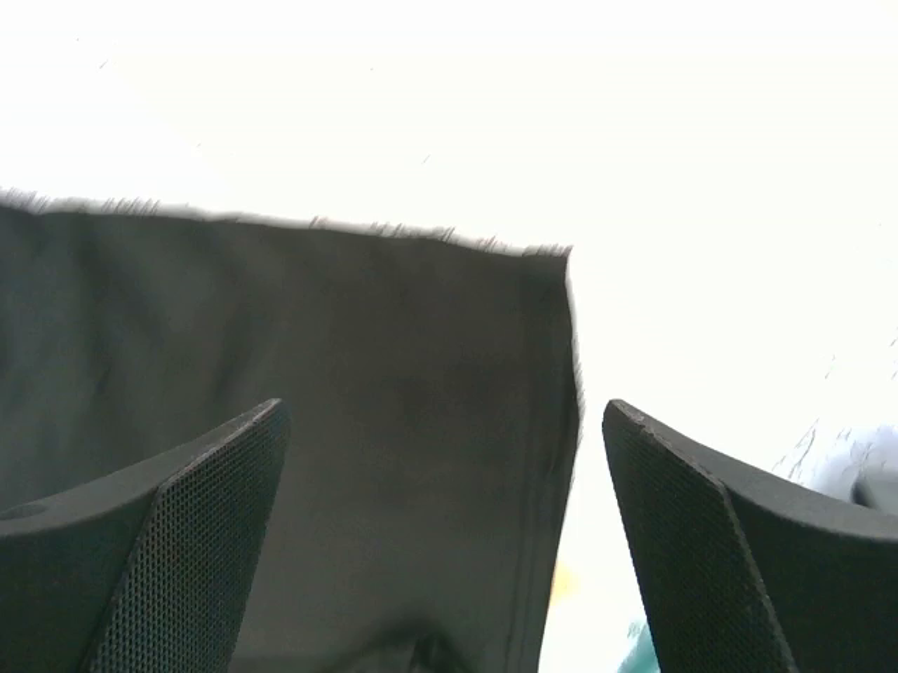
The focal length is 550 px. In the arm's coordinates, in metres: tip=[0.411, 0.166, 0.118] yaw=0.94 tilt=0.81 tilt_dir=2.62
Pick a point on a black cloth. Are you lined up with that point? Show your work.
Black cloth: pixel (416, 356)
Where the gripper would land if lowered vertically: (472, 368)
Error right in the image ~ -0.026 m
Error up in the image ~ 0.006 m
Image right, in the arm's axes = (cos(yaw), sin(yaw)) = (cos(0.94), sin(0.94)) = (0.590, 0.808)
Image up, in the arm's axes = (-sin(yaw), cos(yaw)) = (-0.808, 0.590)
Move = error right * image right + error up * image up = -0.026 * (0.590, 0.808) + 0.006 * (-0.808, 0.590) = (-0.020, -0.017) m
Goal = tip + move = (0.411, 0.166) + (-0.020, -0.017) = (0.391, 0.149) m
Length of the move = sqrt((-0.020)**2 + (-0.017)**2) = 0.026 m
Lined up (within 0.02 m)? 0.026 >= 0.02, so no
